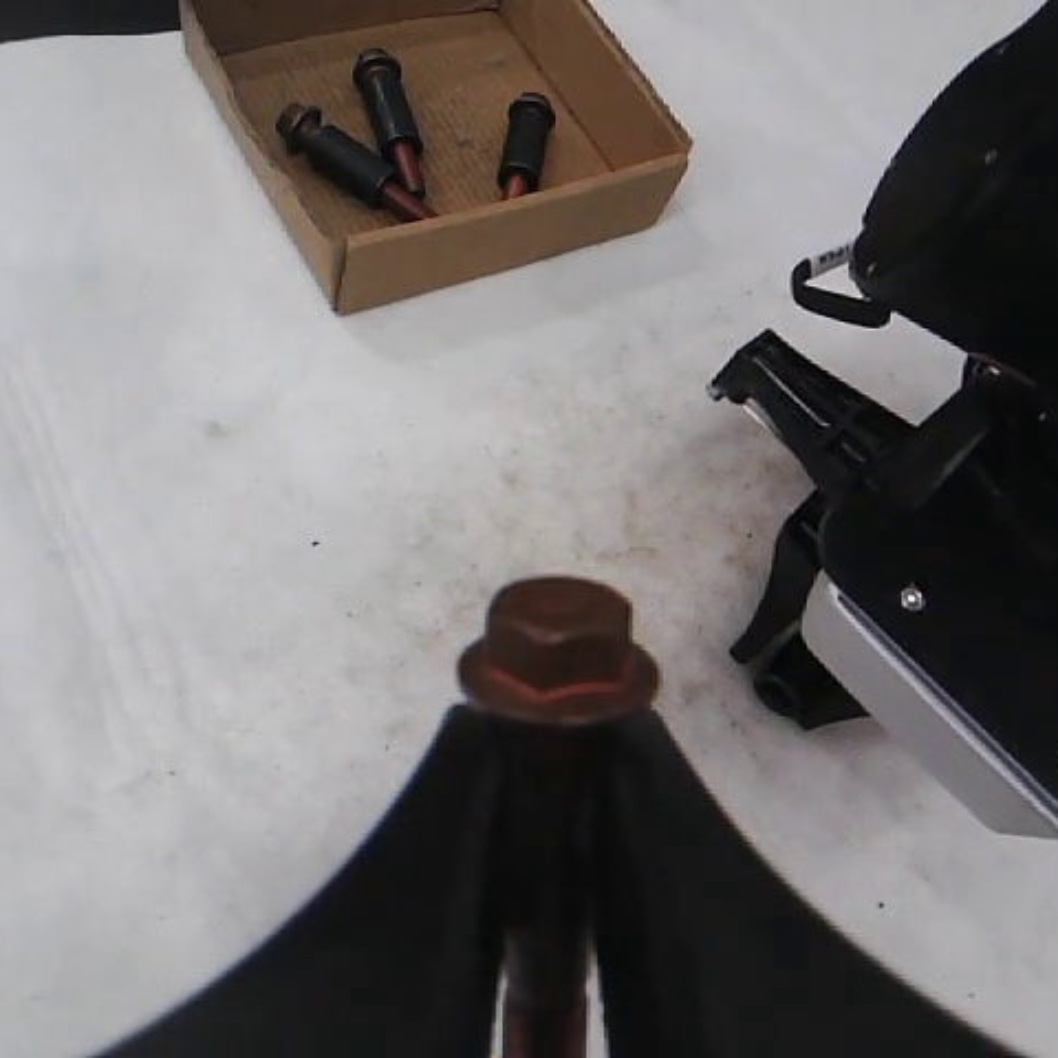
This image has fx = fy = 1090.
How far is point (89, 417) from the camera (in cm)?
36.2
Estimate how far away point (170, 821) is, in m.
0.303
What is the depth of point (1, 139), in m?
0.414
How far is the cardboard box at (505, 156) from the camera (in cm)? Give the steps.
True size: about 17.1 cm
Edges: (247, 156), (686, 156)
Apparent size = 686 - 247 = 439 px
Distance from the camera = focal length * true size / apparent size = 1090 * 17.1 / 439 = 42.5 cm
